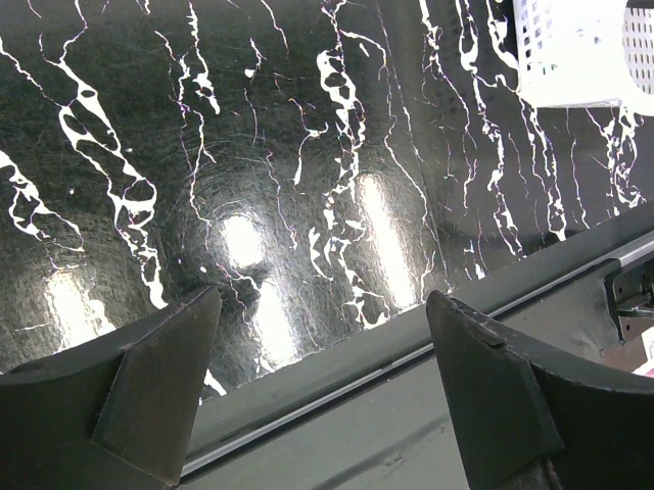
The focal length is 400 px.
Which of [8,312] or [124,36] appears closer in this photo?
[8,312]

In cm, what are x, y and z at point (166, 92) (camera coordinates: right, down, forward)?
(-10.0, -9.6, 24.2)

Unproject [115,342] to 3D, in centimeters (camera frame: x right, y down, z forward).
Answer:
(-4.8, 2.1, 9.0)

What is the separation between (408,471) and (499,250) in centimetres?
19.5

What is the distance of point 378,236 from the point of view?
299 mm

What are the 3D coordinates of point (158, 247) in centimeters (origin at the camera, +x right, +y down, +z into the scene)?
(-10.3, -0.1, 24.2)

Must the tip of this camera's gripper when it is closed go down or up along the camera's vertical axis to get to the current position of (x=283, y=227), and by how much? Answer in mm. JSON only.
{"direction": "up", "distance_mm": 34}

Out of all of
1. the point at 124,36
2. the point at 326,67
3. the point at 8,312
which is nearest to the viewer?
the point at 8,312

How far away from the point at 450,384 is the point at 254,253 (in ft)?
0.554

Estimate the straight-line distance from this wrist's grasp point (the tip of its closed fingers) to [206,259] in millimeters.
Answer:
128

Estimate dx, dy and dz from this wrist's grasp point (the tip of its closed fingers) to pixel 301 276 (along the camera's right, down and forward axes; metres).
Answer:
(-0.016, 0.000, 0.127)

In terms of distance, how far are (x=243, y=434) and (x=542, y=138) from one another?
13.93 inches

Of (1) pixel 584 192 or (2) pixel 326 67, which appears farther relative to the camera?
(1) pixel 584 192

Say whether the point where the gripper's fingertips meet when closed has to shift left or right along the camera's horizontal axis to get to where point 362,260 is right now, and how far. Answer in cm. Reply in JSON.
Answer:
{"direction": "right", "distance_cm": 2.7}

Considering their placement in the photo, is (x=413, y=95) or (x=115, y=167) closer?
(x=115, y=167)

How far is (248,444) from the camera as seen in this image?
0.871 feet

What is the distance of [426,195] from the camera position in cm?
31.5

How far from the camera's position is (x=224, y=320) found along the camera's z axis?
25.7cm

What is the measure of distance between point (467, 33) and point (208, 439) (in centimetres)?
36.9

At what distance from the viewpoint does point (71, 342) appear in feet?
0.735

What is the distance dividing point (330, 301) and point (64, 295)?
0.163 m

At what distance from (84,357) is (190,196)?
0.182 m

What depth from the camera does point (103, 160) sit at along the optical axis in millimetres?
230

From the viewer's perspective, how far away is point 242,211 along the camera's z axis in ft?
0.855

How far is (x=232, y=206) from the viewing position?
0.258 m

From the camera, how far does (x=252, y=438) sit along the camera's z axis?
0.878 ft

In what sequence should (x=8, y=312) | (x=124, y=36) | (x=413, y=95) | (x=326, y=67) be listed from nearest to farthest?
(x=8, y=312) → (x=124, y=36) → (x=326, y=67) → (x=413, y=95)
